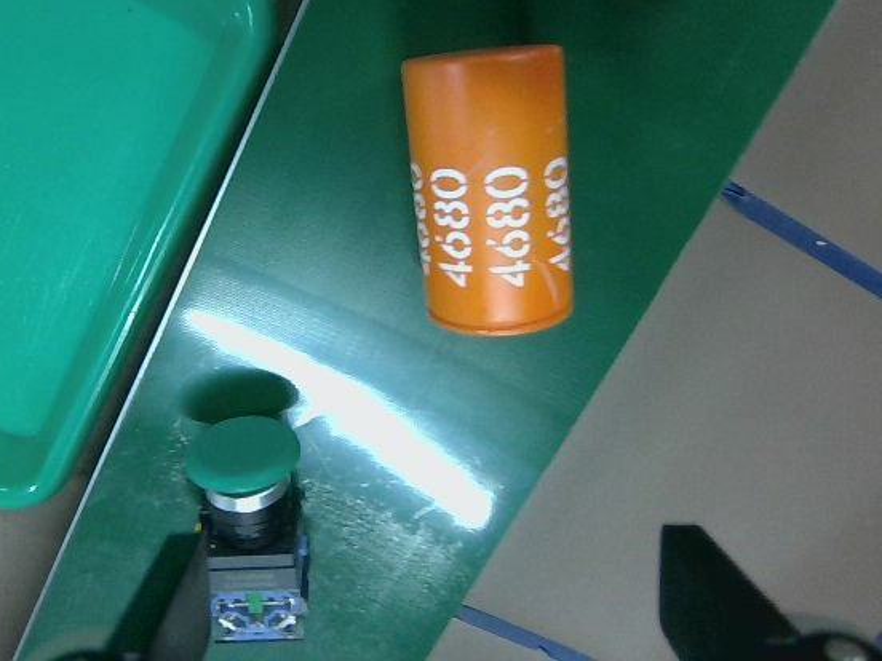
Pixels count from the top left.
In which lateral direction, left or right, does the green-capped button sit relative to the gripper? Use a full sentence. With the gripper as reference, the green-capped button sits to the left.
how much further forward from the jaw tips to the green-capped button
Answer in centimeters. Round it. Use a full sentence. The along-axis distance from the fingertips to the green-capped button works out to 9 centimeters.
